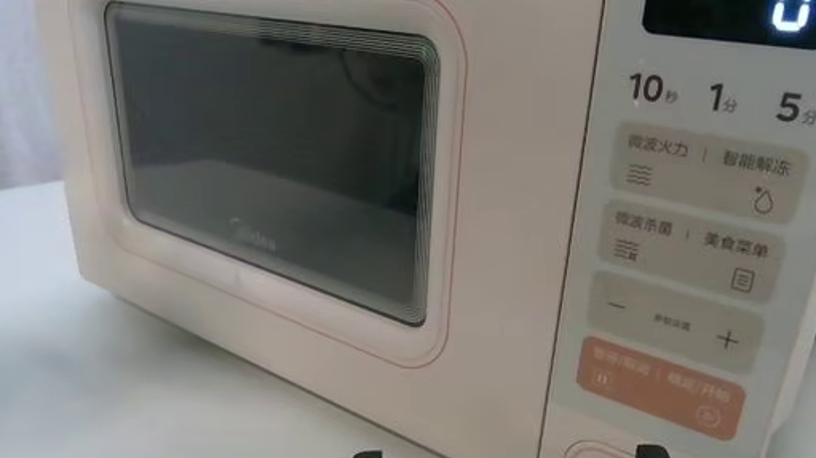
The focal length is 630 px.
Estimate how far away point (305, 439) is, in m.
0.326
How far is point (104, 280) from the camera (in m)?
0.426
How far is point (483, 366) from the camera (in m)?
0.271
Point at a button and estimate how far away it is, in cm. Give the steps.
Position in the image: (713, 334)
Opposite edges: (590, 299), (758, 346)
Span in pixels = √((758 - 590)² + (346 - 299)²) = 174 px
Actual span ≈ 5.9 cm
Distance = focal length · actual span / span in pixels = 630 · 5.9 / 174 = 21.4 cm
